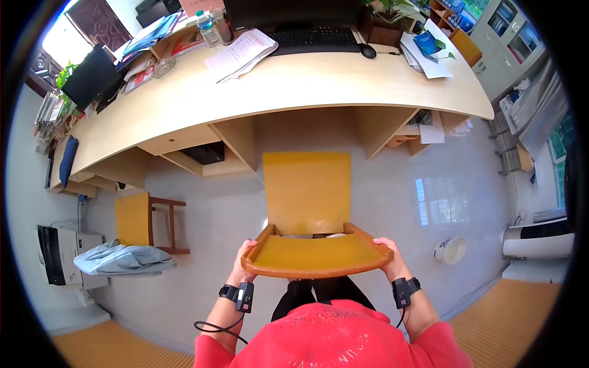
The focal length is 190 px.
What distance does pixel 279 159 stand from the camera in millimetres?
769

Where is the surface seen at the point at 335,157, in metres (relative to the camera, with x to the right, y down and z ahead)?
(0.166, -0.099, 0.744)

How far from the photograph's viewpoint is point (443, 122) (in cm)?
84.2

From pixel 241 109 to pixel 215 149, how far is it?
1.779 ft

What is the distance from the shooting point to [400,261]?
14.65 inches

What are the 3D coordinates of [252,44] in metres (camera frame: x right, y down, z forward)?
(-0.163, -0.541, 0.585)

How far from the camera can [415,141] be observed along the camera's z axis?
3.694 ft

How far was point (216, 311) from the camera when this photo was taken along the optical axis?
307 mm

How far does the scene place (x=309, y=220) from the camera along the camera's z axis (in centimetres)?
79.4

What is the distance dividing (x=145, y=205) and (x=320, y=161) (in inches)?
36.57

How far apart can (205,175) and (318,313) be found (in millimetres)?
1203

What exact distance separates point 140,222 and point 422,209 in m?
4.318

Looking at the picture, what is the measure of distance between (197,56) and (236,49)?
198 mm

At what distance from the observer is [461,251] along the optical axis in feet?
2.831

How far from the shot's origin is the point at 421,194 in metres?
3.120

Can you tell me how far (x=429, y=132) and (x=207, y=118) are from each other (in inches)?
42.96

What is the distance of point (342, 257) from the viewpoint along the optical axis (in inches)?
15.33

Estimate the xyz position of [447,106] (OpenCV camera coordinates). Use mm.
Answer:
(683, -336, 580)
